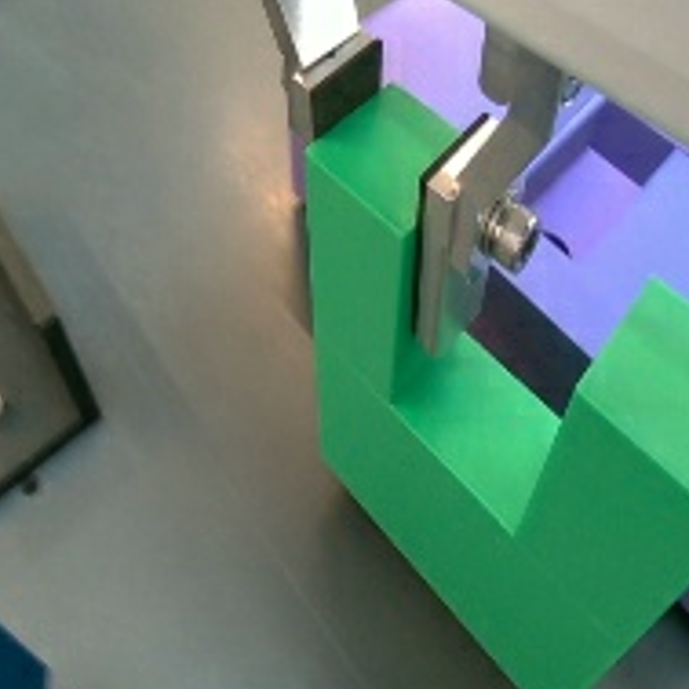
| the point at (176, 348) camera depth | 0.244 meters |
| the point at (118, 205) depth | 0.283 meters |
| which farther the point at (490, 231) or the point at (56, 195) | The point at (56, 195) |
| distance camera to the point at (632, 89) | 0.068 meters |
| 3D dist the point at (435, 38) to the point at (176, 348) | 0.155 meters |
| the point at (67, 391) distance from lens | 0.226 meters |
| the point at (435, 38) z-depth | 0.262 meters |
